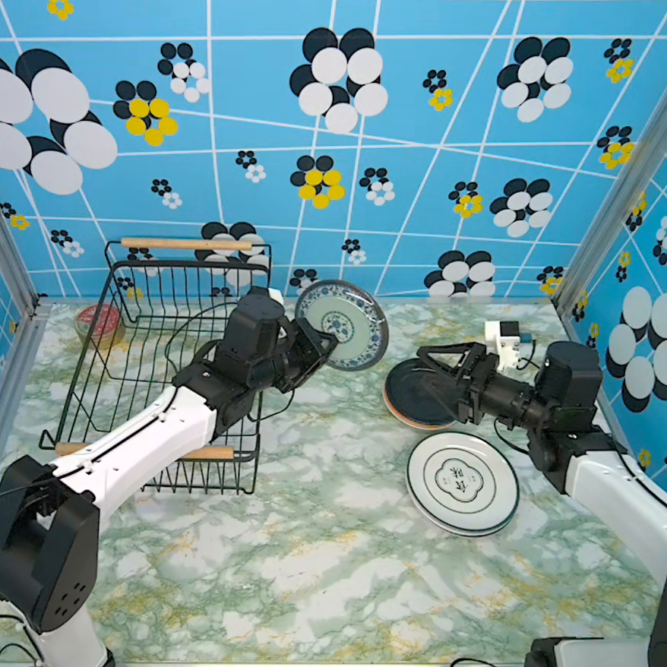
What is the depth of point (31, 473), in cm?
47.5
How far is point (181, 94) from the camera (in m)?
0.922
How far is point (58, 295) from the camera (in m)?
1.257
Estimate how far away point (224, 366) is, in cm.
66.4
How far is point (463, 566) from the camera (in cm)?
86.7
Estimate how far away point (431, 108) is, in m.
0.940
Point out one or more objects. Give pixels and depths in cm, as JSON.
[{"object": "white plate green rim", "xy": [460, 482], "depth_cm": 92.3}]
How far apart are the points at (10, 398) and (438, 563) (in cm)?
83.3
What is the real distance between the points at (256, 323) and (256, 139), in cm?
49.3
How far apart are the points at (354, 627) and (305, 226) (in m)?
0.717
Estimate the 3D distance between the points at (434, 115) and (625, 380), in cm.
61.6
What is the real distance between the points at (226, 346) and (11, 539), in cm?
29.7
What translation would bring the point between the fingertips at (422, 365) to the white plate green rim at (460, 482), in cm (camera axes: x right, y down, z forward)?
9.4, 19.7, 10.5
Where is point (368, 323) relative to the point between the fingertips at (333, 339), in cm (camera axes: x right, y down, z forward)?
5.7, -2.6, 2.7
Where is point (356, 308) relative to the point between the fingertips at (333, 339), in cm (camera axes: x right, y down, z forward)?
3.8, -4.9, 2.8
